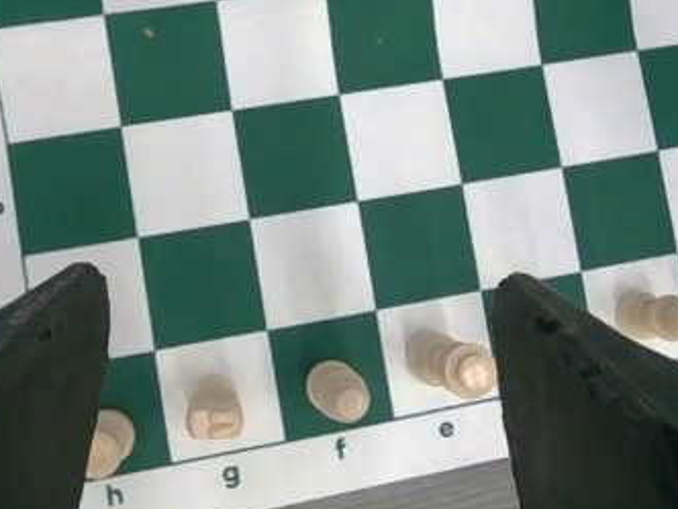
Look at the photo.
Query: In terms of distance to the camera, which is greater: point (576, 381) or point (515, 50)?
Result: Point (515, 50).
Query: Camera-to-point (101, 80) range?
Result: About 285 millimeters.
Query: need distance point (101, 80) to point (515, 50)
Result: About 143 millimeters.
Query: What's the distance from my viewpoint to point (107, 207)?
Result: About 286 millimeters.
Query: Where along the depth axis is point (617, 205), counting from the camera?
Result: About 314 millimeters.
